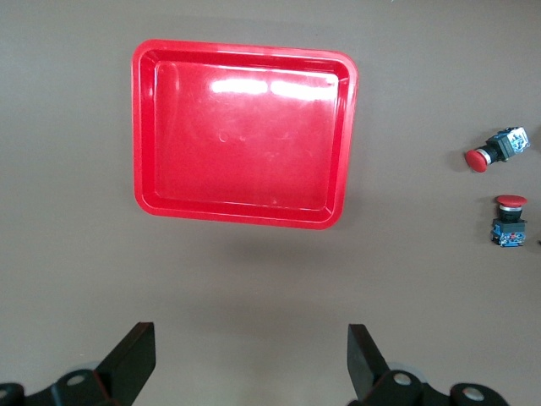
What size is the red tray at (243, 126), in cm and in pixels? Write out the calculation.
True span ≈ 32.6 cm
Opposite edges: (134, 125), (350, 142)
Span in pixels = sqrt((350 - 134)^2 + (142 - 125)^2) = 217 px
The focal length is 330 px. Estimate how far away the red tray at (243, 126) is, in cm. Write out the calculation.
Depth = focal length * true span / span in pixels = 330 * 32.6 / 217 = 49.6 cm
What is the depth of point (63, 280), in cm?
59.3
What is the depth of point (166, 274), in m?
0.580
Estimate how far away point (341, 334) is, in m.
0.589
